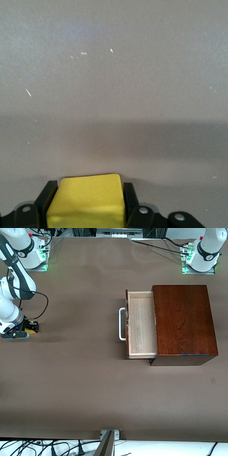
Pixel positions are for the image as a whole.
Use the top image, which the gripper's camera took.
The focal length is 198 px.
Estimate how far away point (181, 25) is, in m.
0.141
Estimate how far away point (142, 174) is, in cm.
16.3
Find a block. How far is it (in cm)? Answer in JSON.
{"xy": [86, 206], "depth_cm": 12.5}
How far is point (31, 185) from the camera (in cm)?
16.7
